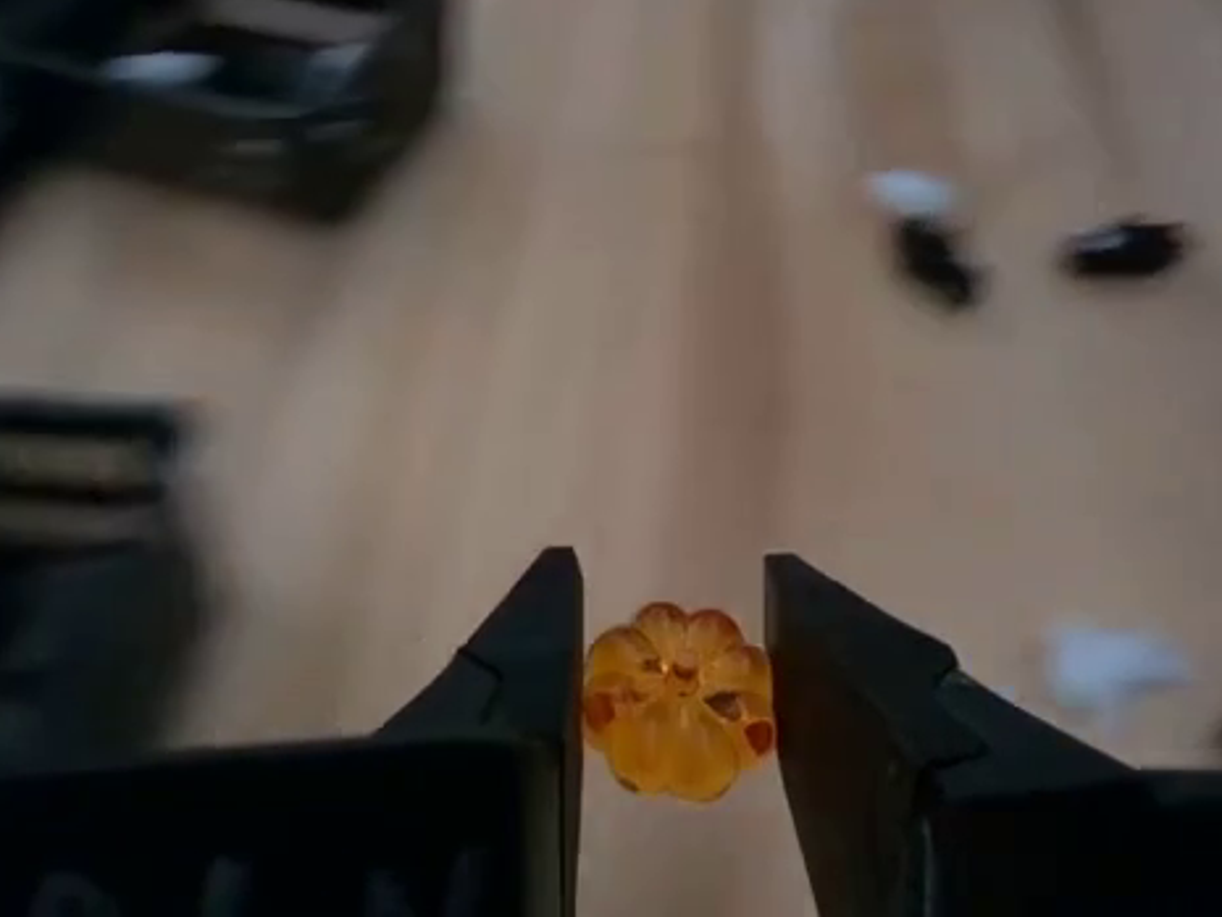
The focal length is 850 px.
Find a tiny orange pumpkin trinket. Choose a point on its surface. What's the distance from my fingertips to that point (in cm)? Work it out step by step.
Where the fingertips would meet: pixel (720, 600), depth ≈ 11.0 cm
Tiny orange pumpkin trinket: pixel (679, 721), depth ≈ 9.6 cm
Ahead = object depth - fingertip depth = 9.6 - 11.0 = -1.4 cm
Right of the fingertips ≈ -0.6 cm
Down from the fingertips ≈ 1.1 cm
Distance = √(ahead² + right² + down²) = √((-1.4)² + (-0.6)² + 1.1²) = 1.9 cm
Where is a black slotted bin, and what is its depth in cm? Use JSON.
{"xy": [282, 132], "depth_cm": 24.8}
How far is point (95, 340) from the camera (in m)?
0.259
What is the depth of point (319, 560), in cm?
21.4
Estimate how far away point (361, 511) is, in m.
0.221
